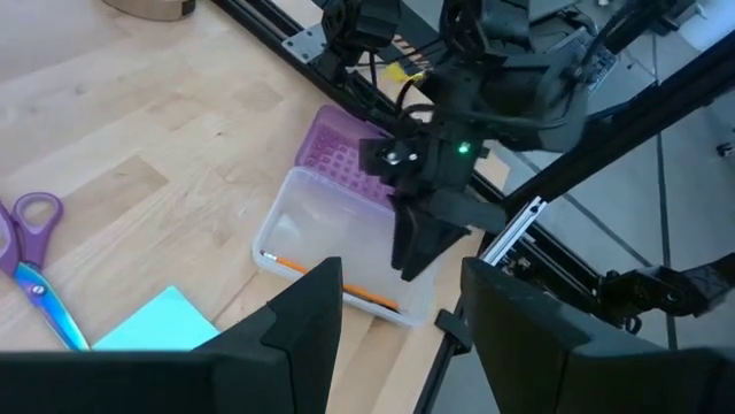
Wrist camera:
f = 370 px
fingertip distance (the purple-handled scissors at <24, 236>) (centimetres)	38.1
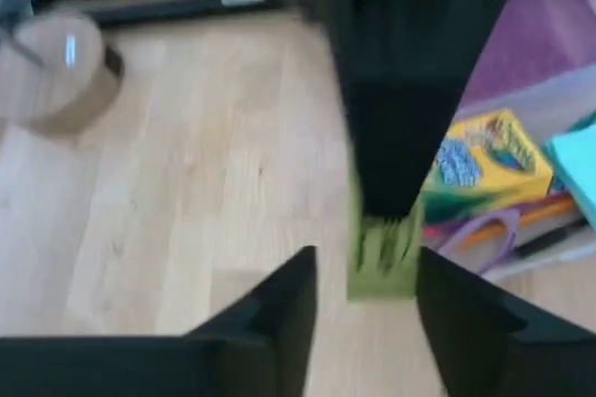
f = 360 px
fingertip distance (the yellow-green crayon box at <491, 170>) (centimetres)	18.6
